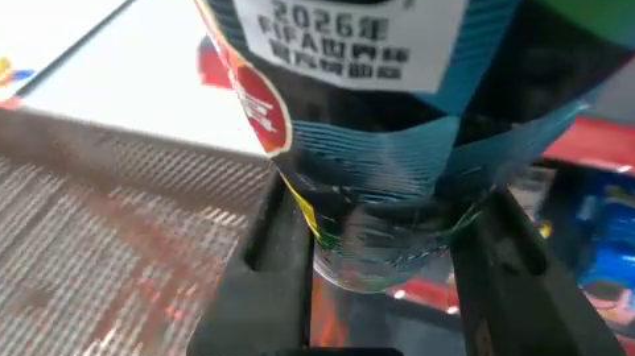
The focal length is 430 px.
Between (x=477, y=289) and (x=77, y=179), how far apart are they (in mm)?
518

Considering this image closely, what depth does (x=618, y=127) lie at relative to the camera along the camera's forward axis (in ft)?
1.167

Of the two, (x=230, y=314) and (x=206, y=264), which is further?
(x=206, y=264)

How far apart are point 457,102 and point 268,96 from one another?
0.022 m

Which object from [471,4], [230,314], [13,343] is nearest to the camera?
[471,4]

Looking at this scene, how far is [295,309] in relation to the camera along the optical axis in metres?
0.076

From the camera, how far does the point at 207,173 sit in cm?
46.1

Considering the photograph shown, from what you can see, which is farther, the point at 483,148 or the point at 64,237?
the point at 64,237

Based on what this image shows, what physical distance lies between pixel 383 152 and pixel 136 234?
0.458 meters

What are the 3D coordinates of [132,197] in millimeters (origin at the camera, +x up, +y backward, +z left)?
(-21, -489, 203)

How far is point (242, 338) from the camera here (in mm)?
71

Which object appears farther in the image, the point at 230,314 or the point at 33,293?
the point at 33,293

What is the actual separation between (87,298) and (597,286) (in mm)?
642

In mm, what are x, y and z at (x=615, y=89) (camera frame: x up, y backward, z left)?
(82, -380, -275)

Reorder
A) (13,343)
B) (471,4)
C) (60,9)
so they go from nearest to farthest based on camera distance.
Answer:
(471,4), (13,343), (60,9)

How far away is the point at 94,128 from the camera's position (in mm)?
467

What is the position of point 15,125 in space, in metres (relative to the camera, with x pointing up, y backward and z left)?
(0.059, -0.498, 0.337)

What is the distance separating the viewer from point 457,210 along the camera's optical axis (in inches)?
2.82

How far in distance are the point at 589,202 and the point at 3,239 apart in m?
0.758

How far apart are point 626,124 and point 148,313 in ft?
1.526

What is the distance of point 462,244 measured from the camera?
0.309ft

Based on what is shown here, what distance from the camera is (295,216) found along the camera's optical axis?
0.093 m

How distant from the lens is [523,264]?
0.260 feet
